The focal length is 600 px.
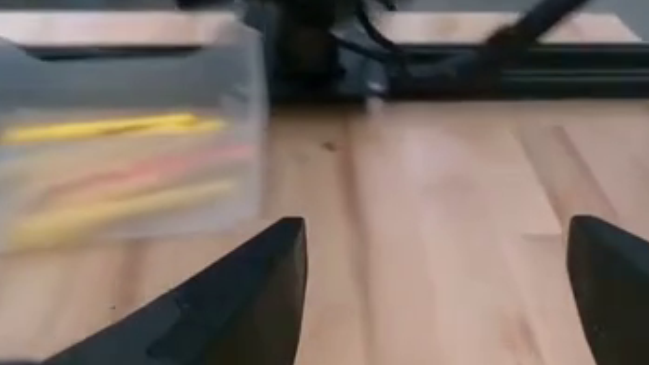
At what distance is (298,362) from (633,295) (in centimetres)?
25.3

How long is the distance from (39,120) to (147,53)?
0.116 meters

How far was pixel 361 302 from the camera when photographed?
34.6 cm

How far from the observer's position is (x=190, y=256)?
1.228ft

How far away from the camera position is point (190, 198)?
1.253 ft

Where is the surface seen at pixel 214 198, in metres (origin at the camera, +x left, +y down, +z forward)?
(0.067, 0.009, 0.385)

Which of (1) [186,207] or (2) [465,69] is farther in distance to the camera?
(2) [465,69]

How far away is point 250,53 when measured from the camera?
0.425 metres

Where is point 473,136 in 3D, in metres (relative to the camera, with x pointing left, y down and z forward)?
(-0.118, -0.036, 0.468)

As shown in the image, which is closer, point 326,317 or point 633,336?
point 633,336

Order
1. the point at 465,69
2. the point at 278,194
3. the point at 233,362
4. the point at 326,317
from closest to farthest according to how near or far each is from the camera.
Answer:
1. the point at 233,362
2. the point at 326,317
3. the point at 278,194
4. the point at 465,69

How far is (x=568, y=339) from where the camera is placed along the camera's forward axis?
322 mm

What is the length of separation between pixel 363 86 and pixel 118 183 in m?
0.211

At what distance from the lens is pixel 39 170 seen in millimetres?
344

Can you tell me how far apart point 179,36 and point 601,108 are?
0.394 metres

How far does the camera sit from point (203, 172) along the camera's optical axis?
372mm

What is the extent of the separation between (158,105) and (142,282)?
0.573 feet

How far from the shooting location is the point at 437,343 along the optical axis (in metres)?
0.323

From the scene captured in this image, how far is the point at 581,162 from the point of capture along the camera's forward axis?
1.451 ft

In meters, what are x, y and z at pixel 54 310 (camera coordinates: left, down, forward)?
(0.144, 0.068, 0.345)

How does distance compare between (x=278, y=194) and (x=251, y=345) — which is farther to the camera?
(x=278, y=194)

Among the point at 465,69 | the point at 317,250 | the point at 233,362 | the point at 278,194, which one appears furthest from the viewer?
the point at 465,69

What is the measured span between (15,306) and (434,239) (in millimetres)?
240
